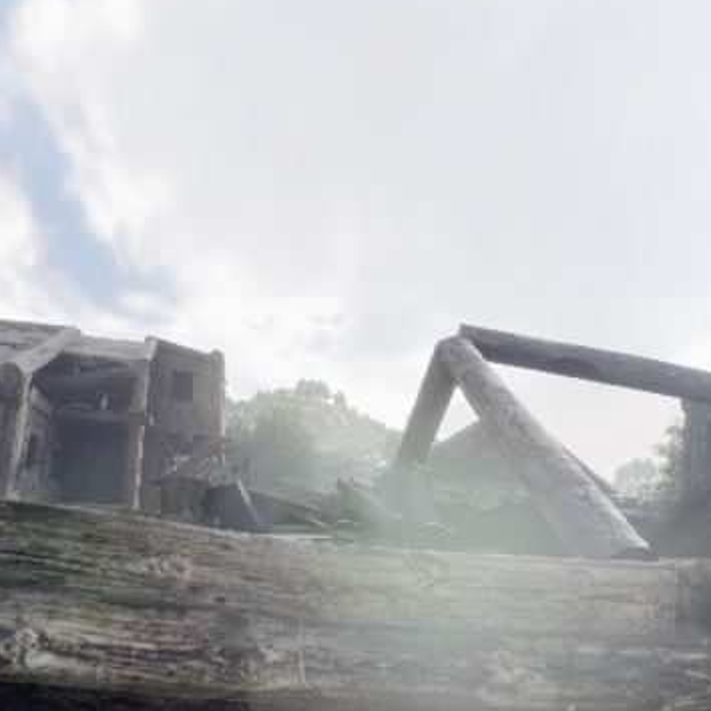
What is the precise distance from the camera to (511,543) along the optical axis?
11.3 m

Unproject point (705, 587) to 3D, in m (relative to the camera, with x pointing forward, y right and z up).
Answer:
(3.46, 2.00, -1.34)

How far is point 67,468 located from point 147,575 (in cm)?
1921

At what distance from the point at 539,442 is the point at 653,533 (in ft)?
22.4

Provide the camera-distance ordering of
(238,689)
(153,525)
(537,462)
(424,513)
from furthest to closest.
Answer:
(424,513), (537,462), (153,525), (238,689)

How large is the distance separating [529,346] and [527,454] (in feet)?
12.3

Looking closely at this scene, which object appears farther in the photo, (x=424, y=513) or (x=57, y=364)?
(x=57, y=364)

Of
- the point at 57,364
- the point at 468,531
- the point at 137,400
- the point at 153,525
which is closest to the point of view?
the point at 153,525

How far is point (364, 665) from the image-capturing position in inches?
109

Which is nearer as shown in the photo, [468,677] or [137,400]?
[468,677]

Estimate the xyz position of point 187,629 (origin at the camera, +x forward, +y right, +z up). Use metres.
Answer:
(2.75, -0.76, -1.25)

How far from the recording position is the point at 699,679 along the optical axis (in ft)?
9.83

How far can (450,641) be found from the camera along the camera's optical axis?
2.92 meters

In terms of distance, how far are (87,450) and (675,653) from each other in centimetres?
2015

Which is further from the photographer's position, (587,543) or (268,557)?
(587,543)

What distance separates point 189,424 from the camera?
70.3 feet

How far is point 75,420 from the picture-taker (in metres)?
19.4

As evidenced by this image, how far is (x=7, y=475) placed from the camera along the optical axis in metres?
15.4

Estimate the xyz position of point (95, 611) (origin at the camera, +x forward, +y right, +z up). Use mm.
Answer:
(2731, -1157, -1149)

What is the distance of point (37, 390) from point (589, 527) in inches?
639

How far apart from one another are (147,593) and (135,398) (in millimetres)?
17135

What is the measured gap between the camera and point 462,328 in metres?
8.78

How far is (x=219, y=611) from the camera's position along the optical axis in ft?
9.33
